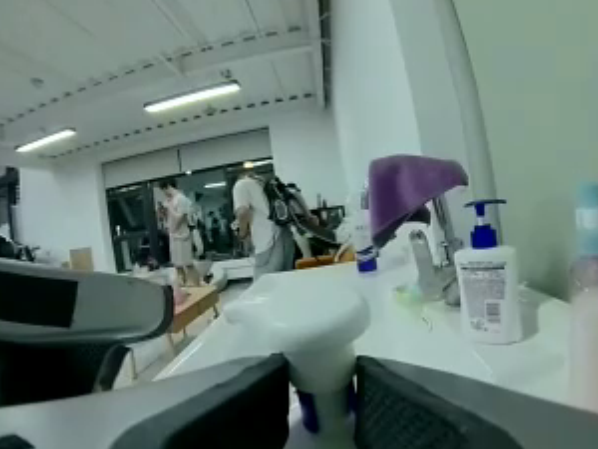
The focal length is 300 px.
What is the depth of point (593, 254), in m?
0.169
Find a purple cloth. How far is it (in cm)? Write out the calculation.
Pixel: (401, 182)
Edge pixels: (369, 208), (452, 161)
Apparent span = sqrt((452 - 369)^2 + (208 - 161)^2) = 95 px
Actual span: about 15.0 cm
Distance = focal length * actual span / apparent span = 300 * 15.0 / 95 = 47.4 cm
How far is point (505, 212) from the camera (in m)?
0.717
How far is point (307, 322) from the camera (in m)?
0.099
